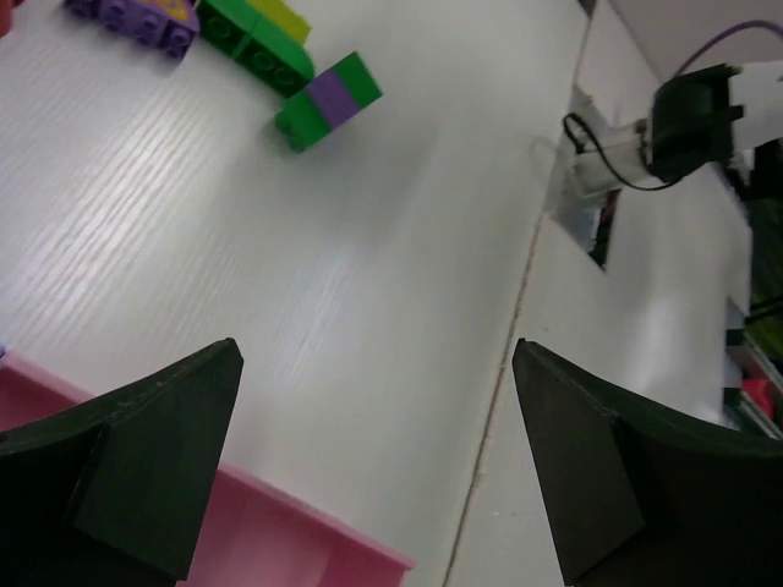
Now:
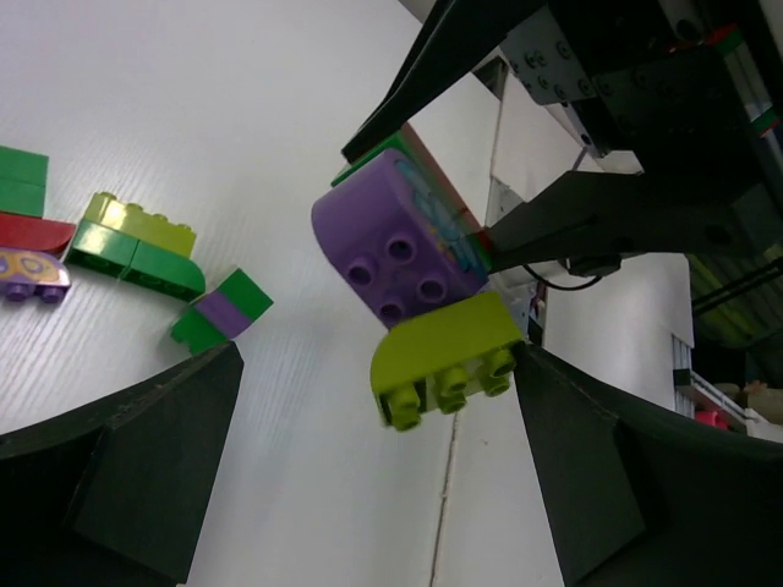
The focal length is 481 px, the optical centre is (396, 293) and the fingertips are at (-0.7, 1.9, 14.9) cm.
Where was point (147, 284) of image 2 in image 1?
[258, 69]
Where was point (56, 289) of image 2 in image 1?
[186, 32]
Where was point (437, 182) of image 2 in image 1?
out of view
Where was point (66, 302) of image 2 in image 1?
[182, 68]
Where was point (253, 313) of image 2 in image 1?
[362, 101]
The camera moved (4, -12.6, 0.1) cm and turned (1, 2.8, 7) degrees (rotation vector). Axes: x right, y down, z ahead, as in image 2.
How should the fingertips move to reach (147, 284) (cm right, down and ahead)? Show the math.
Same point in image 1: (258, 69)
Lens distortion: small
With the camera's turn undone = (258, 69) rotated by (-1, -2.8, -7) degrees = (207, 95)
Parallax in y = 95 - 284 = -189 px
Pixels from centre = 95 - 293 = -198 px
Depth = (focal length * move down - pixels from centre * move ahead) / parallax = (481 * (-12.6) - (-198) * 0.1) / (-189) = (-6060.6 - (-19.8)) / (-189) = -6040.8 / (-189) = 32.0 cm
Right of the camera = (x - centre x) * depth / focal length = (147 - 396) * 32.0 / 481 = -16.6 cm
Down from the camera = (y - centre y) * depth / focal length = (284 - 293) * 32.0 / 481 = -0.6 cm
From the fingertips = (right, down, depth) - fingertips = (-16.6, -0.6, 32.0) - (-0.7, 1.9, 14.9) = (-15.9, -2.5, 17.1) cm
Between the fingers? no
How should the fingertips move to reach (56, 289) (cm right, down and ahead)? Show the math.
Same point in image 1: (186, 32)
Lens distortion: small
With the camera's turn undone = (186, 32) rotated by (-1, -2.8, -7) degrees = (129, 66)
Parallax in y = 66 - 289 = -223 px
Pixels from centre = 66 - 293 = -227 px
Depth = (focal length * move down - pixels from centre * move ahead) / parallax = (481 * (-12.6) - (-227) * 0.1) / (-223) = (-6060.6 - (-22.7)) / (-223) = -6037.9 / (-223) = 27.1 cm
Right of the camera ~ -19.4 cm
Down from the camera ~ -0.3 cm
From the fingertips = (right, down, depth) - fingertips = (-19.4, -0.3, 27.1) - (-0.7, 1.9, 14.9) = (-18.7, -2.2, 12.2) cm
Between the fingers? no
